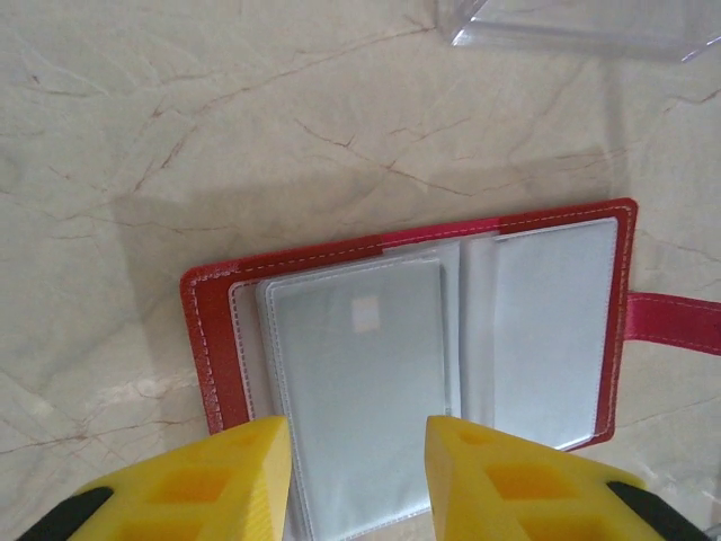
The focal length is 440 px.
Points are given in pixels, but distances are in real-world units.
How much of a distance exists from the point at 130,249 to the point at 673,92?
19.2 centimetres

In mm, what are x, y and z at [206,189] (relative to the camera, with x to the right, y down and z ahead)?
(-39, -21, 116)

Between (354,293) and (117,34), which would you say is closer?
(117,34)

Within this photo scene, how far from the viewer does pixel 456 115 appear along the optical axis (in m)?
0.135

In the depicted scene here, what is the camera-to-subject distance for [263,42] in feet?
0.365

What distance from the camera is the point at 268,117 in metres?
0.116

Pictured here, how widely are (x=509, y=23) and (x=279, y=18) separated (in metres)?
0.070

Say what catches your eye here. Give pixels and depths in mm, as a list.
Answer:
- card holder (496, 327): 151 mm

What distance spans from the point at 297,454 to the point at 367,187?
8.3 centimetres

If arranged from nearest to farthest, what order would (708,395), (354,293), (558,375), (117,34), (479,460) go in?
(479,460) → (117,34) → (354,293) → (558,375) → (708,395)

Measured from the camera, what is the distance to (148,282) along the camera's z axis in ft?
0.382

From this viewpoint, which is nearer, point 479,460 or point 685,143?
point 479,460

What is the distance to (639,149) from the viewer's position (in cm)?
16.3

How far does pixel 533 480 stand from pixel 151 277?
10.0 cm

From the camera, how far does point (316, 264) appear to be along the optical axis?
0.412ft

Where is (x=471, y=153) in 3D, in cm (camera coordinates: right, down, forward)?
(3.7, -3.7, 14.0)

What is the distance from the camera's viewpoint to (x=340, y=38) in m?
0.117

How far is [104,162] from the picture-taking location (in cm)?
10.6
